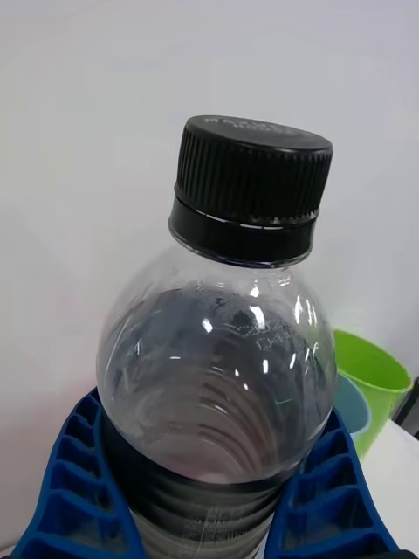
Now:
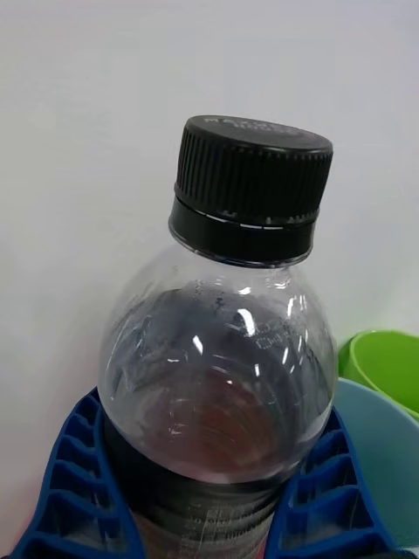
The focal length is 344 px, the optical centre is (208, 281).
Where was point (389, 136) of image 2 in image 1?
[341, 187]
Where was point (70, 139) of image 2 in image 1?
[174, 160]
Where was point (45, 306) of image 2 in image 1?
[138, 252]
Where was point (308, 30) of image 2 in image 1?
[298, 121]
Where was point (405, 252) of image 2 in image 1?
[350, 271]
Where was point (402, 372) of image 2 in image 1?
[344, 363]
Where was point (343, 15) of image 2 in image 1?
[318, 116]
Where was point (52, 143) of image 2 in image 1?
[166, 161]
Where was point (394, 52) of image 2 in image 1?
[346, 139]
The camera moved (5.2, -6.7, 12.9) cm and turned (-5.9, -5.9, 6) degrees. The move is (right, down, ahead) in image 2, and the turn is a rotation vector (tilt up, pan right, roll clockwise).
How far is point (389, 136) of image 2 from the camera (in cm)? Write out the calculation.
In image 1: (341, 187)
Lens distortion: small
With the camera's turn undone = (341, 187) rotated by (5.9, 5.9, -6) degrees = (376, 126)
Disparity in x = 376 - 389 = -13 px
Pixels from centre = 376 - 208 = 168 px
Depth = (focal length * move right - pixels from centre * move ahead) / disparity = (344 * 5.2 - 168 * 12.9) / (-13) = (1788.8 - 2167.2) / (-13) = -378.4 / (-13) = 29.1 cm
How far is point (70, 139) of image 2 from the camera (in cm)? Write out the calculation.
In image 1: (174, 160)
Lens distortion: small
With the camera's turn undone = (174, 160) rotated by (5.9, 5.9, -6) degrees = (194, 122)
Disparity in x = 194 - 70 = 124 px
Pixels from centre = 194 - 208 = -14 px
Depth = (focal length * move right - pixels from centre * move ahead) / disparity = (344 * 5.2 - (-14) * 12.9) / 124 = (1788.8 - (-180.6)) / 124 = 1969.4 / 124 = 15.9 cm
